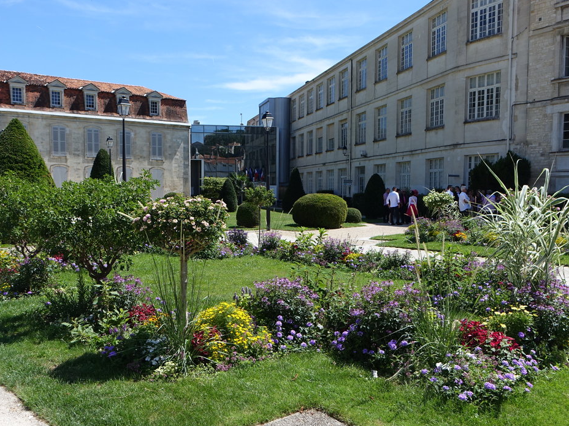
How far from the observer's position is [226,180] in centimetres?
3516

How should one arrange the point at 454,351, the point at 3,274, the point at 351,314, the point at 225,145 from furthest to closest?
the point at 225,145 → the point at 3,274 → the point at 351,314 → the point at 454,351

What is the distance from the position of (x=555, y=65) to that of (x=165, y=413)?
20.6 m

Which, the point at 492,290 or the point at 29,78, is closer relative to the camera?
the point at 492,290

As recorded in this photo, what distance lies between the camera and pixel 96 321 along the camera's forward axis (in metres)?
5.85

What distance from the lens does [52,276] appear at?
805cm

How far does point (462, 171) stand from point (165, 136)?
27063 mm

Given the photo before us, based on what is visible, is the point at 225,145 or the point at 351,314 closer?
the point at 351,314

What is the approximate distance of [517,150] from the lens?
20.5 m

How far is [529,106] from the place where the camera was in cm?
2010

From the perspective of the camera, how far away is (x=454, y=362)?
14.1ft

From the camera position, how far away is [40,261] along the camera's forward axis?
7.86 metres

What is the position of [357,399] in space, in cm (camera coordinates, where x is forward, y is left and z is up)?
(403, -60, -155)

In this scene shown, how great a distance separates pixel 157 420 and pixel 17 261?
6.18 m

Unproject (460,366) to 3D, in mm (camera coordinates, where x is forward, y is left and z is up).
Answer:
(4192, -1498, -1312)

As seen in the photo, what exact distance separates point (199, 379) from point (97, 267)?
3.28 meters

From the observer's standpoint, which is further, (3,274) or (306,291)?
(3,274)

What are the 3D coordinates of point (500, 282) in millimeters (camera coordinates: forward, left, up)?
(6451, -2793, -904)

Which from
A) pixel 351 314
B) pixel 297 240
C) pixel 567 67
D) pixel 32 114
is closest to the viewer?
pixel 351 314

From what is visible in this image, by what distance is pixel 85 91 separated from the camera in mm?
38892

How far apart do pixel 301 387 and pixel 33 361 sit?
2.77 m

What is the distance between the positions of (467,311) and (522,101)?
56.2ft

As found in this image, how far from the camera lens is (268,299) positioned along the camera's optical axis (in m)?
5.86
